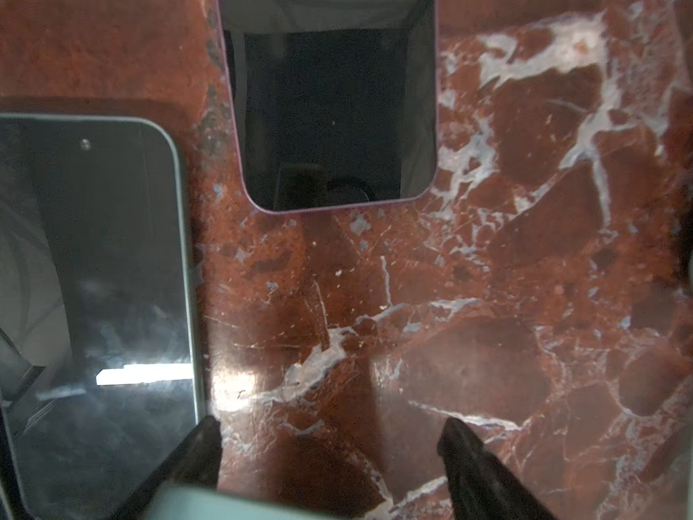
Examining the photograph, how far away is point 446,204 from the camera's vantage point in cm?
12.2

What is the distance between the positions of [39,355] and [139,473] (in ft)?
0.19

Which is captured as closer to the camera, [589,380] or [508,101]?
[508,101]

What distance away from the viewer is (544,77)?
0.12 m

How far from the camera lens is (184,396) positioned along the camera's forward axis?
0.11 meters

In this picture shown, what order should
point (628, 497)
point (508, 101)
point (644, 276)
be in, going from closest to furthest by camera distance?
1. point (508, 101)
2. point (644, 276)
3. point (628, 497)

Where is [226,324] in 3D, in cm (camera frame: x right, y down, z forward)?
(-4.9, 2.4, 11.7)

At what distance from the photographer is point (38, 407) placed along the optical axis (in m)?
0.10

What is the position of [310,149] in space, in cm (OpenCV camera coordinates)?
(-1.3, -3.6, 10.4)

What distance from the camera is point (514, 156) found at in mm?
122

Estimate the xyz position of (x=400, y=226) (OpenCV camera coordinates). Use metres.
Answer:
(0.021, -0.012, 0.120)

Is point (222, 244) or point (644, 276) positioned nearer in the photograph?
point (222, 244)

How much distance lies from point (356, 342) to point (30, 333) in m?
0.12

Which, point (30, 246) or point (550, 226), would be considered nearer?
point (30, 246)

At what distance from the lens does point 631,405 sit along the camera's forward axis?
0.505 feet

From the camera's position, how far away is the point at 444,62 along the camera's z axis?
11.2 centimetres

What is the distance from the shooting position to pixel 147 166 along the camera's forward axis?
9.4cm

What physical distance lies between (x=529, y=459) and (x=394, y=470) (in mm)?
68

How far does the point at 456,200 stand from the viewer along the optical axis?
122mm

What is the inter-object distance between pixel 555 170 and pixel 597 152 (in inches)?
0.74

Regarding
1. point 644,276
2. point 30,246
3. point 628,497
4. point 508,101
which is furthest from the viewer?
point 628,497

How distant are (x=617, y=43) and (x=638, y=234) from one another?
7.3cm

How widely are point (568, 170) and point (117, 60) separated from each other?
6.85 inches
